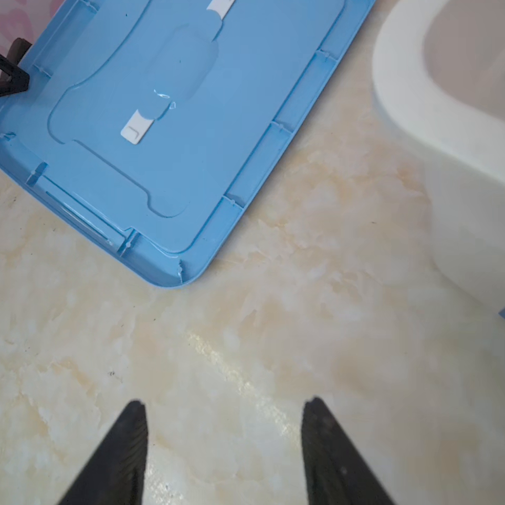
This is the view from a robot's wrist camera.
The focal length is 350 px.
In the photo, the blue lid at (182, 110) is found to the left of the gripper.
Measured along the approach axis, the fingertips are short of the blue lid at (182, 110) by 26.6 cm.
Aiming the end effector at the blue lid at (182, 110) requires, in the camera image, a move up.
